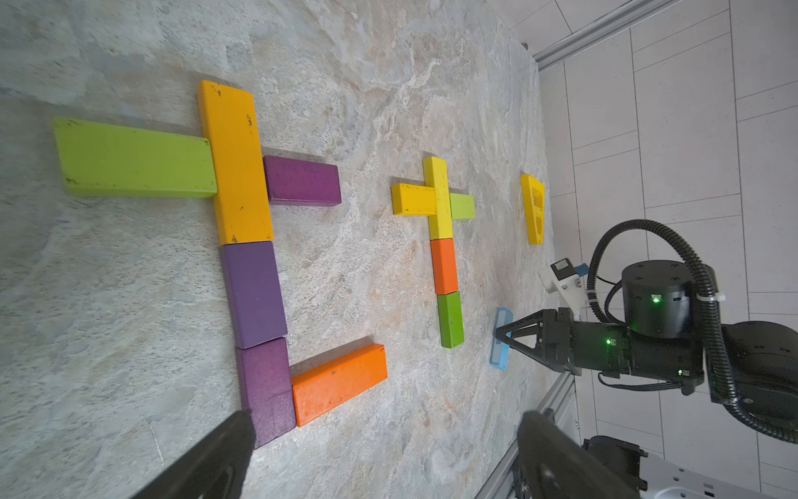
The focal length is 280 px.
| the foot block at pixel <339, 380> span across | 1.3 inches. |
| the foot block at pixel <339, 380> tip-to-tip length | 3.2 inches. |
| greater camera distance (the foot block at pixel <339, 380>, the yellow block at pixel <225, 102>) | The foot block. |
